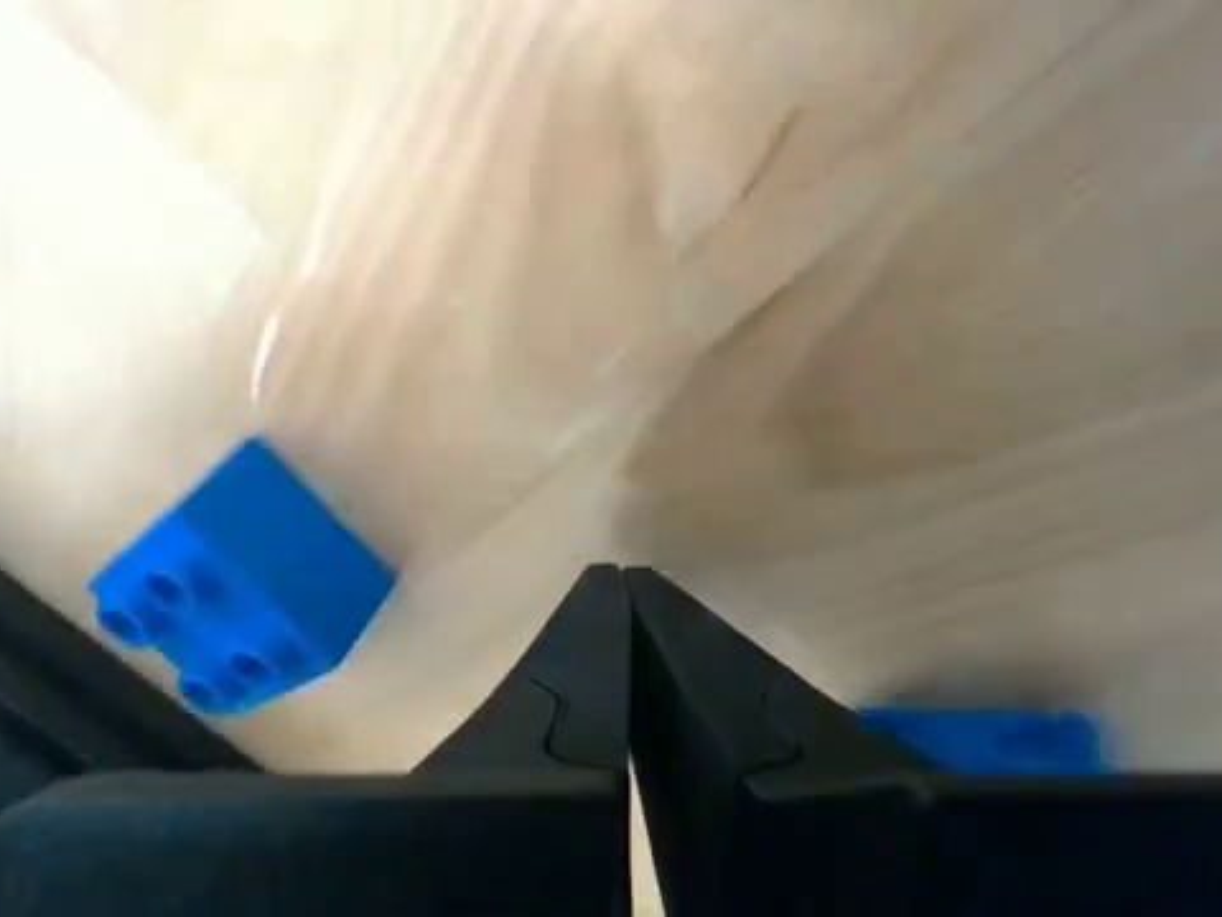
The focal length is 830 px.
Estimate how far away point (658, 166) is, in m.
0.081
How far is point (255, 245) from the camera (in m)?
0.106
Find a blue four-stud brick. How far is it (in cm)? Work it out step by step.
Position in the image: (238, 574)
Opposite edges: (163, 513), (320, 673)
Apparent size = sqrt((320 - 163)^2 + (673 - 513)^2) = 224 px
Actual size: about 3.2 cm
Distance from the camera = focal length * actual size / apparent size = 830 * 3.2 / 224 = 11.9 cm
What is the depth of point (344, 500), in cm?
12.9
